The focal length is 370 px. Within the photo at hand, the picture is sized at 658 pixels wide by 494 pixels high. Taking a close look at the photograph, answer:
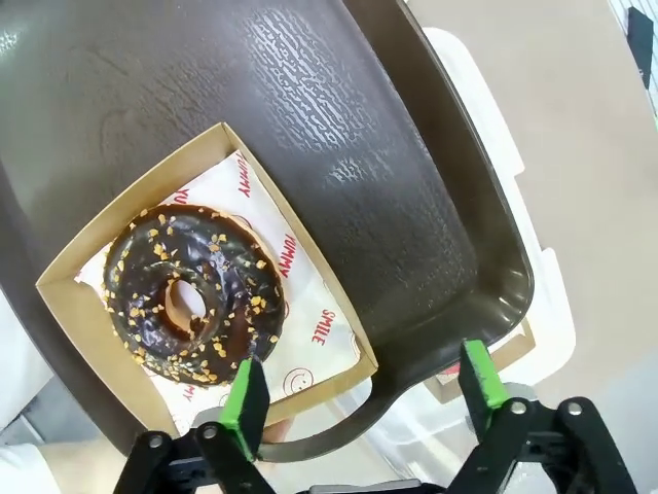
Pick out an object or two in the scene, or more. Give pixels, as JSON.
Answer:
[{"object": "chocolate donut", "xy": [192, 293]}]

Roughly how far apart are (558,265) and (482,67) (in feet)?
0.838

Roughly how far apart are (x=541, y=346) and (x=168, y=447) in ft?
1.616

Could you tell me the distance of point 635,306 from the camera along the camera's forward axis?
421mm

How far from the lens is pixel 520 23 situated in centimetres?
32.3

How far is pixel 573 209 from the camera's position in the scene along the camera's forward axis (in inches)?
15.16

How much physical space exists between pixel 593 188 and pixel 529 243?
11.9 centimetres

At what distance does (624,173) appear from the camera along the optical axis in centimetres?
36.6

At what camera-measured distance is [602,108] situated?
13.53 inches

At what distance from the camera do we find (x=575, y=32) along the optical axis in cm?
31.8

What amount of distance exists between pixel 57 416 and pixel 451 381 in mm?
2478

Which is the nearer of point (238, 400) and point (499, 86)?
point (238, 400)

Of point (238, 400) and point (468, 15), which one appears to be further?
point (468, 15)

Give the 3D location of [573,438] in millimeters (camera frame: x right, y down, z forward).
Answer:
(68, 52, 78)

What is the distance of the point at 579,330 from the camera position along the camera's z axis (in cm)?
43.4

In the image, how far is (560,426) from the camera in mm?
84

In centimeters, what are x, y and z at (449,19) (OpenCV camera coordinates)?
(12.9, -24.9, 32.9)

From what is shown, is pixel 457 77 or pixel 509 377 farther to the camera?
pixel 509 377
